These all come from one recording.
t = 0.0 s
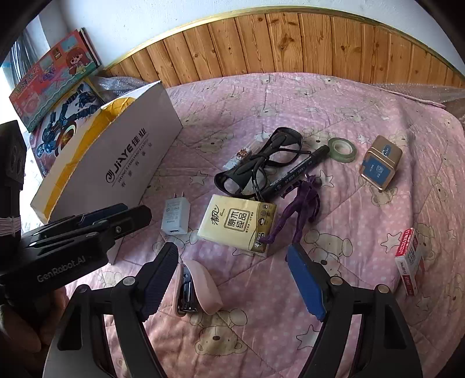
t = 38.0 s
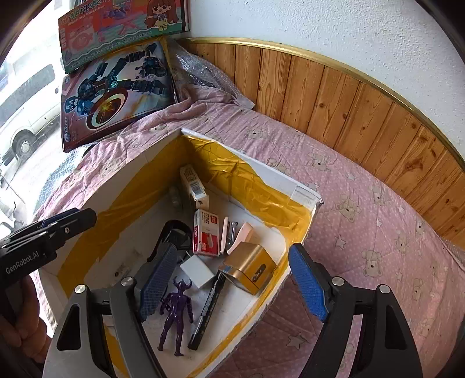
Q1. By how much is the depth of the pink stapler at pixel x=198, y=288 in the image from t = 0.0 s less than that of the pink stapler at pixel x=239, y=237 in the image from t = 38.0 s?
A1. 11.1 centimetres

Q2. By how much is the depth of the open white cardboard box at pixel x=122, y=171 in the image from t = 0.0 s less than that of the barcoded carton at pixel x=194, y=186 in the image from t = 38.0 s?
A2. 4.8 centimetres

